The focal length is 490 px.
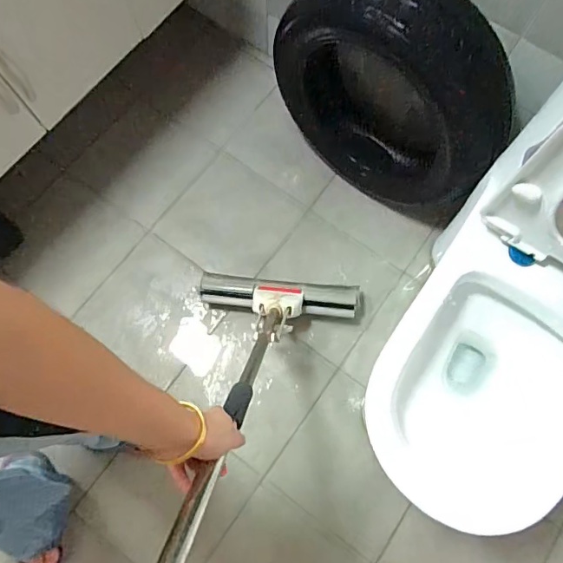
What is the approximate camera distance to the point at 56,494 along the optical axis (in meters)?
1.028

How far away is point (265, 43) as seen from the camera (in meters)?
1.497

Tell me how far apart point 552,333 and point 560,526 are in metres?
0.553

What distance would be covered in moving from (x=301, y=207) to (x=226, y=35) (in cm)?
63.6

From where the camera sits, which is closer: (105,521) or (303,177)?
(105,521)

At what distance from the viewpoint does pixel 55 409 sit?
0.370 meters

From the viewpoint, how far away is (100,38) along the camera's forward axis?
102.5cm

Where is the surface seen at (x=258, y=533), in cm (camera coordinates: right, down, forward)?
(-5.4, 58.1, 114.4)

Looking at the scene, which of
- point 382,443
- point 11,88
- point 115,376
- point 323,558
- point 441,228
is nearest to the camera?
point 115,376

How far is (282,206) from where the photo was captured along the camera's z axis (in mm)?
1399

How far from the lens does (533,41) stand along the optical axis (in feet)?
3.007

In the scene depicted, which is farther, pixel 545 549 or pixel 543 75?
pixel 545 549

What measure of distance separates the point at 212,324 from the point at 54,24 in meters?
0.743

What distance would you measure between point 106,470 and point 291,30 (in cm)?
110.9

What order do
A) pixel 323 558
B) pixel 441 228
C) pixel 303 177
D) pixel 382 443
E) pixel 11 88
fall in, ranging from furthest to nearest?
pixel 303 177
pixel 441 228
pixel 323 558
pixel 11 88
pixel 382 443

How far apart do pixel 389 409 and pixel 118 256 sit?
3.048ft

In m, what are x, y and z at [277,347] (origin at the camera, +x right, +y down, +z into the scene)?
(-0.011, 0.167, 1.244)

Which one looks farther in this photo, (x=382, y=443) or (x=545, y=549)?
(x=545, y=549)

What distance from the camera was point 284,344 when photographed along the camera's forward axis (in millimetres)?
1245

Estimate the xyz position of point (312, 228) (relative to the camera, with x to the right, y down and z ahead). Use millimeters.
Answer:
(89, -151, 1373)

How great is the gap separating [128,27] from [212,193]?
48.3 cm

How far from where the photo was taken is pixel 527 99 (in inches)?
39.78

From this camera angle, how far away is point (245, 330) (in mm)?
1266
